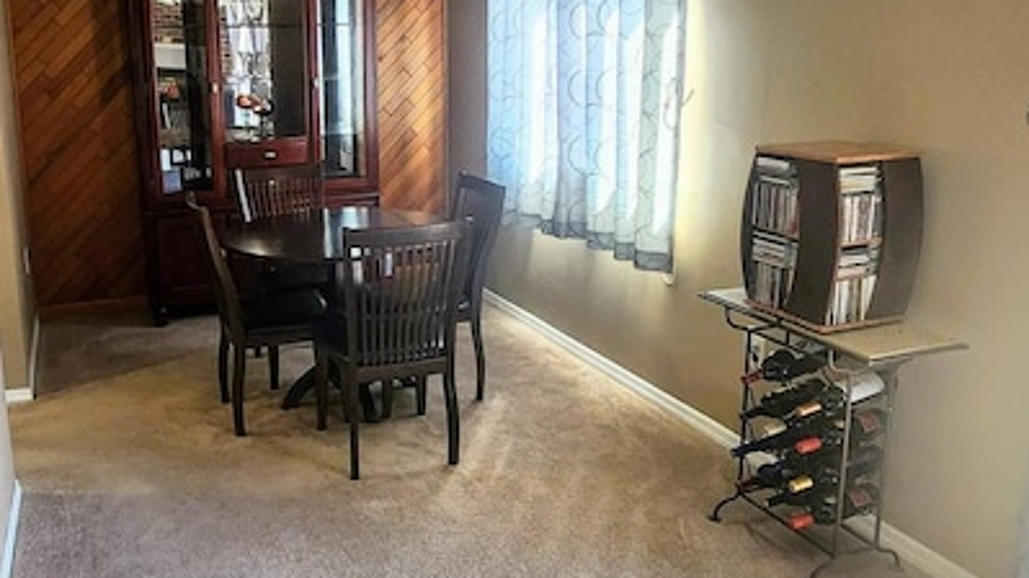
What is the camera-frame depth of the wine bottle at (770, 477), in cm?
278.5
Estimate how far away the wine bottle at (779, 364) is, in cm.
280.1
